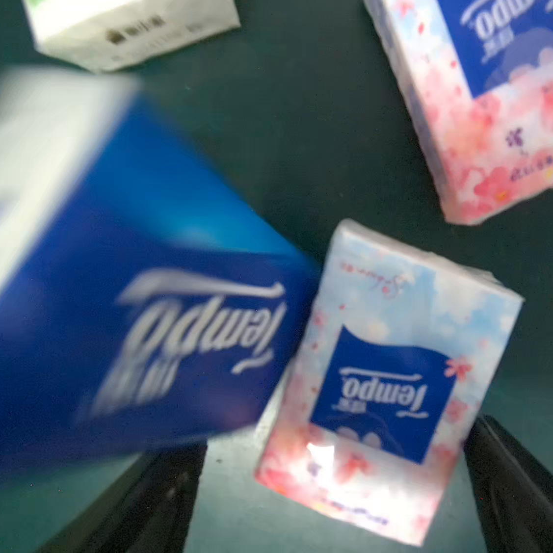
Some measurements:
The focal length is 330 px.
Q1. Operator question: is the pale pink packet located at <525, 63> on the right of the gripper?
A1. yes

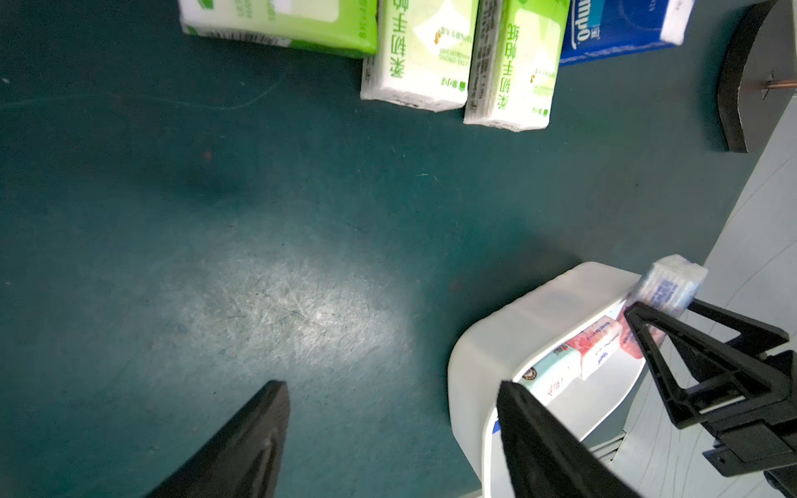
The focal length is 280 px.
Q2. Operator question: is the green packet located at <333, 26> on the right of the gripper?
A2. no

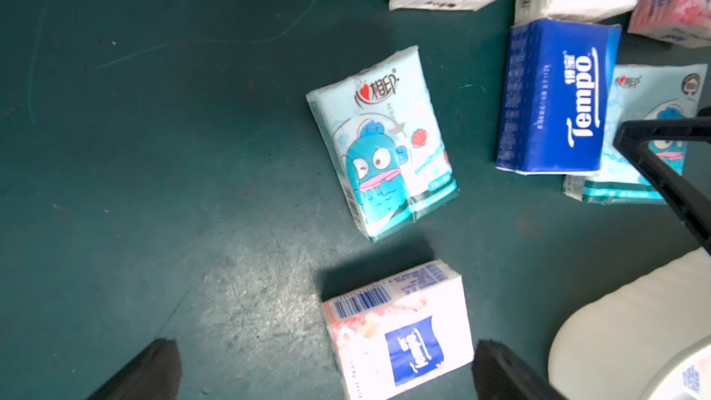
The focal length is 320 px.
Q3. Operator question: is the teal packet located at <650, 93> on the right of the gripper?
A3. yes

